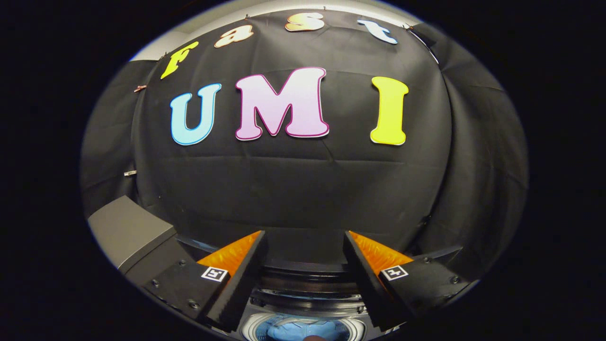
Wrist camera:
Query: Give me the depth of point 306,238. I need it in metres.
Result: Roughly 0.628 m.
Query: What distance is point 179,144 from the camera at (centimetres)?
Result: Roughly 53.3 cm.
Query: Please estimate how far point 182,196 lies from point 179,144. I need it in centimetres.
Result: Roughly 32.8 cm.
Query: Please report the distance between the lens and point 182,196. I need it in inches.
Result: Roughly 24.2 in.
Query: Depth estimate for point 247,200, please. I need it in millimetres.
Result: Roughly 587 mm.
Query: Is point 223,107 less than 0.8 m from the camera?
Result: Yes.
